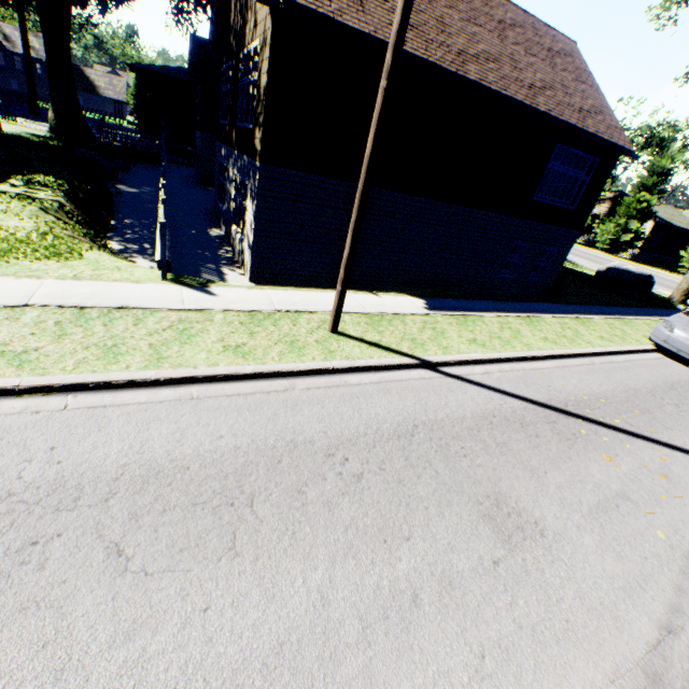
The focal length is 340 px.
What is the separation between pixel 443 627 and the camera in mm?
2818

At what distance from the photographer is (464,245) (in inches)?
551

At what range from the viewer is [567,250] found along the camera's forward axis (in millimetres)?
16734

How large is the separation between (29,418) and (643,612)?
653 cm

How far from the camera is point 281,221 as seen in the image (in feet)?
34.7

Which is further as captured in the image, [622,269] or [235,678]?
[622,269]

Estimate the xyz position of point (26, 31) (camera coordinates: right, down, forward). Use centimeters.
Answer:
(-3134, -3081, 3394)

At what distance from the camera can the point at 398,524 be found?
355 cm

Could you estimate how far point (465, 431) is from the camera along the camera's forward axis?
5172mm

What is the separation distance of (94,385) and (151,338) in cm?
120

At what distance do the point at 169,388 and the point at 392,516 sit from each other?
3258 millimetres

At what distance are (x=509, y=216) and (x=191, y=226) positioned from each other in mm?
13792

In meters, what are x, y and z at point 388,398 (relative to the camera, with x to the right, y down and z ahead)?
(0.69, 0.86, 5.48)

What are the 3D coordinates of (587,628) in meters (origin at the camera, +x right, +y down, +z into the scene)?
(2.16, 2.52, 3.06)

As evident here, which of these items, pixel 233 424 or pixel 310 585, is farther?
pixel 233 424

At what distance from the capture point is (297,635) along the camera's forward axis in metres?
2.56

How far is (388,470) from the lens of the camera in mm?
4156

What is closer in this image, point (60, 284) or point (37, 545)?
point (37, 545)

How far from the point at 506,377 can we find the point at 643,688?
4.85m

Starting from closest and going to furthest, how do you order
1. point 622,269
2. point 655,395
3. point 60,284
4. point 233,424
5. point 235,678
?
1. point 235,678
2. point 233,424
3. point 60,284
4. point 655,395
5. point 622,269

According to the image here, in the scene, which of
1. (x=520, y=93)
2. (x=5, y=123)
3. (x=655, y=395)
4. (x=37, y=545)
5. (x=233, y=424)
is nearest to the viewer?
(x=37, y=545)

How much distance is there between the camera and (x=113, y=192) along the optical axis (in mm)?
18156

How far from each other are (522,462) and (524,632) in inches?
89.6
